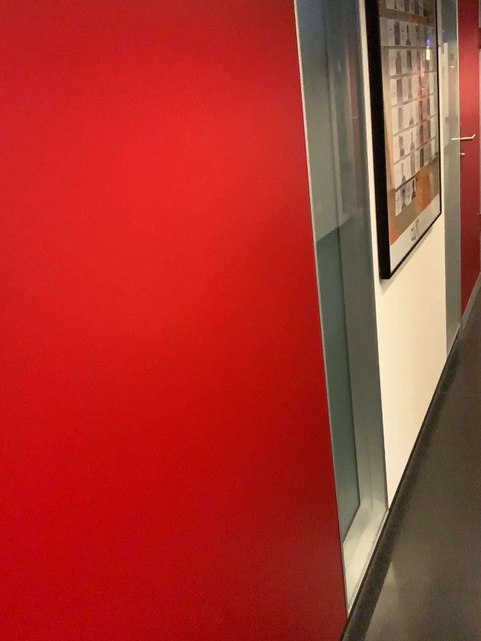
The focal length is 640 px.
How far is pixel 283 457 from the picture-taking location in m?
1.26

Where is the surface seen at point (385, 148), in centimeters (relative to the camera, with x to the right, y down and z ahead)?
(41, -49, 180)

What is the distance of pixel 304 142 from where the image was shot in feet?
4.38

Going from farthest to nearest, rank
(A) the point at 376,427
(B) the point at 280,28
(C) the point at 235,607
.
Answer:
(A) the point at 376,427, (B) the point at 280,28, (C) the point at 235,607

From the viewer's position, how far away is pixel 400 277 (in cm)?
208

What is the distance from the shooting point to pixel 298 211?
1302 millimetres

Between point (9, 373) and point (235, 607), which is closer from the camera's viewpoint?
point (9, 373)

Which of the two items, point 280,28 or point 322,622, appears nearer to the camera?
point 280,28

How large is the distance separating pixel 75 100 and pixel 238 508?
2.33ft

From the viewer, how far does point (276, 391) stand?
1.22m

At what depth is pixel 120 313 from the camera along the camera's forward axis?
775 mm

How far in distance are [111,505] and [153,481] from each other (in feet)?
0.30

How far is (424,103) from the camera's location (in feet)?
7.78

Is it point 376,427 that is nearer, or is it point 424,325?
point 376,427

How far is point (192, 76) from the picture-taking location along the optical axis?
0.90 metres

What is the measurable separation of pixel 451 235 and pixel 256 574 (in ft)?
7.38

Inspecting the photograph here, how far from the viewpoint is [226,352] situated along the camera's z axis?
3.39ft

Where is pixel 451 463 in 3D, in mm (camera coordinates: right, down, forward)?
(797, 541, 2440)

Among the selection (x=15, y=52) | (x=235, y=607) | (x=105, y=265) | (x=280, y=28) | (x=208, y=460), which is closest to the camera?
(x=15, y=52)

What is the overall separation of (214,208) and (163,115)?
0.18m

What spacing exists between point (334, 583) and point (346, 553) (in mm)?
321

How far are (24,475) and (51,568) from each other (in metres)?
0.12

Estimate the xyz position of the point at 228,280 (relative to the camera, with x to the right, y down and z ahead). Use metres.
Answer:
(-0.02, -0.06, 1.03)
